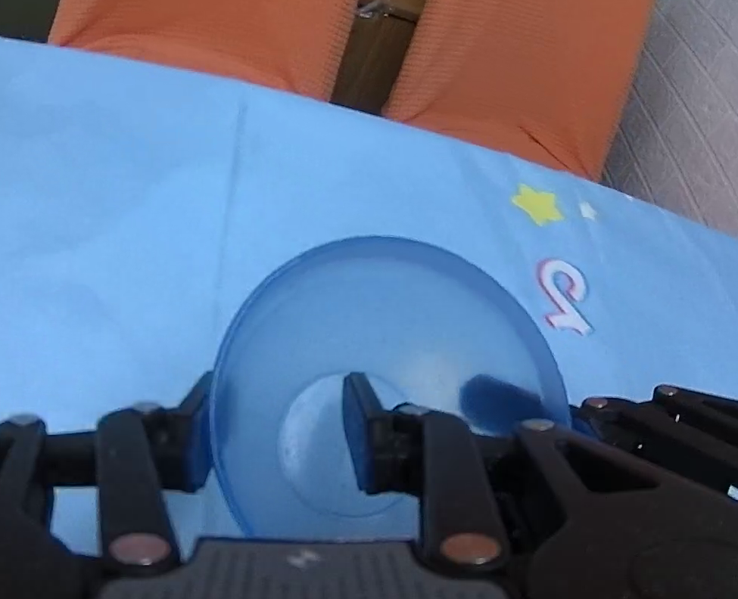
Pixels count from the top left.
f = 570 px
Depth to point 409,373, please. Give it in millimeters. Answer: 172 mm
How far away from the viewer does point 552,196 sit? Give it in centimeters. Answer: 37.9 cm
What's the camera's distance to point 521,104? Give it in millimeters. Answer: 801 mm
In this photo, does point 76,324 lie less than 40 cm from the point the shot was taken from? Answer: Yes
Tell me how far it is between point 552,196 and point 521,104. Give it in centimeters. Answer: 48.7 cm
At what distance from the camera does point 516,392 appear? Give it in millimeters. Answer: 172 mm
